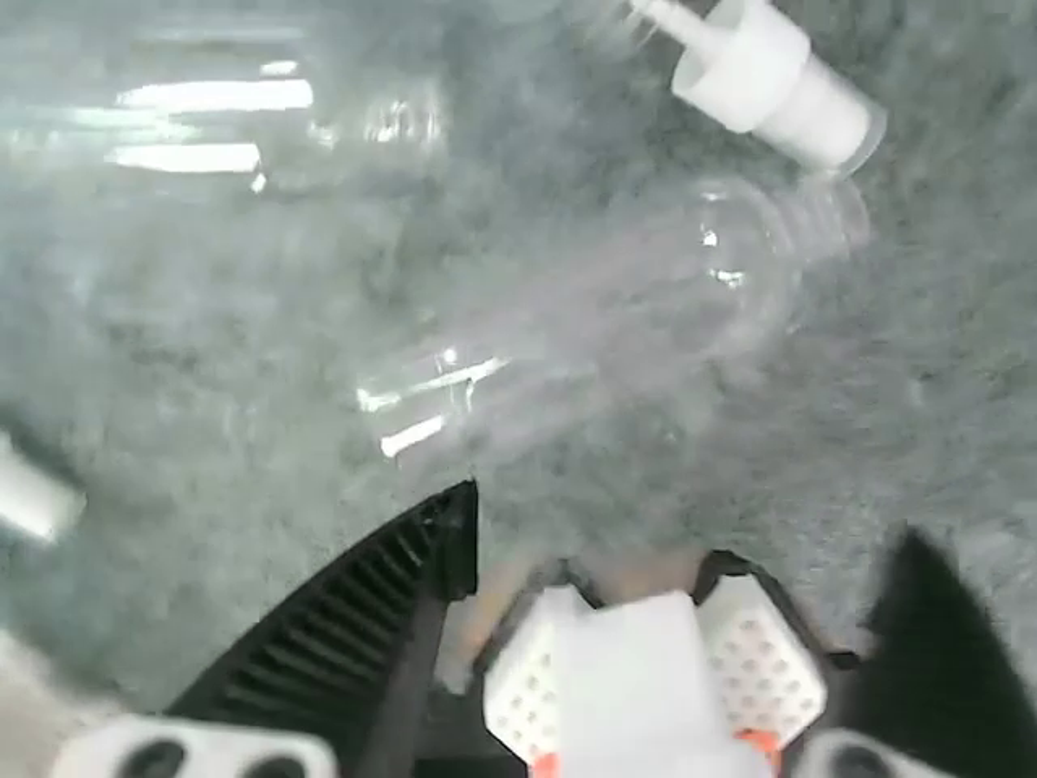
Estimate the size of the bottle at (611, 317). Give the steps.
True span ≈ 13.8 cm
Edge pixels: (375, 435), (858, 194)
Apparent span = √((858 - 375)² + (435 - 194)²) = 540 px
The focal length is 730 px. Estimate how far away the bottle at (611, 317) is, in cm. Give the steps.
Distance from the camera = focal length × true span / apparent span = 730 × 13.8 / 540 = 18.7 cm
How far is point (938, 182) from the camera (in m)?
0.173
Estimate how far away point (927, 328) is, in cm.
19.1
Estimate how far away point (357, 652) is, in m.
0.094
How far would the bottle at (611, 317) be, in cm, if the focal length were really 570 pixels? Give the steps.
Distance from the camera = focal length × true span / apparent span = 570 × 13.8 / 540 = 14.6 cm
